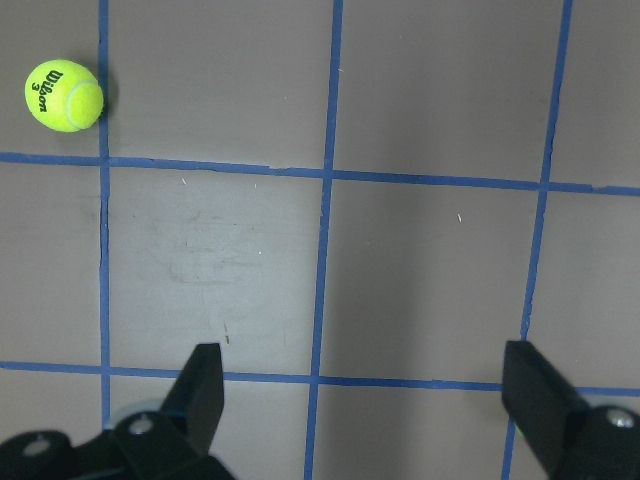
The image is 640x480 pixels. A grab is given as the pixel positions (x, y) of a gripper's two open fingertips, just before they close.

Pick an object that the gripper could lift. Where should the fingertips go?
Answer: [[59, 141], [78, 53]]

